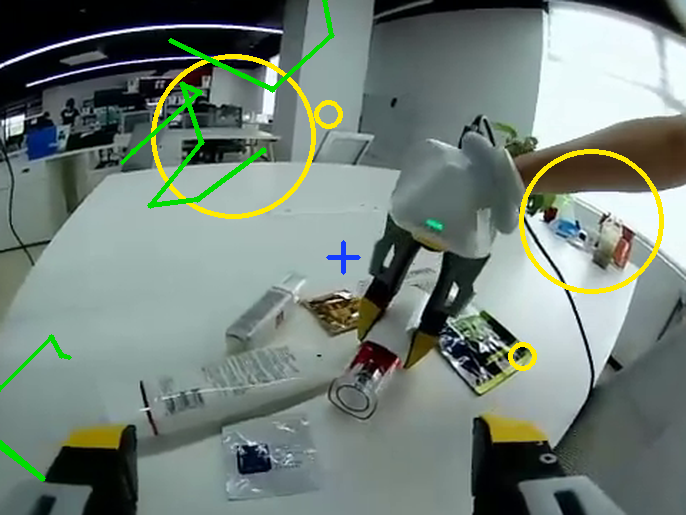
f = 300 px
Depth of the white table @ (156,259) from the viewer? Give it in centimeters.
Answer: ~37.3 cm
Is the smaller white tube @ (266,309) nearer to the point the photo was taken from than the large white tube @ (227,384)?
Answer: No
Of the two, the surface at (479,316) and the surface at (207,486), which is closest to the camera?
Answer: The surface at (207,486)
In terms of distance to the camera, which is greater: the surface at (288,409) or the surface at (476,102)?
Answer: The surface at (476,102)
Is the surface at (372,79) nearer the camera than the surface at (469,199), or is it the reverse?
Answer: The surface at (469,199)
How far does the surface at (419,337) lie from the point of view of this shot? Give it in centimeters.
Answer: ~25.3 cm
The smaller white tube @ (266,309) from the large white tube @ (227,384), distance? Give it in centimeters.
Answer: ~9.1 cm
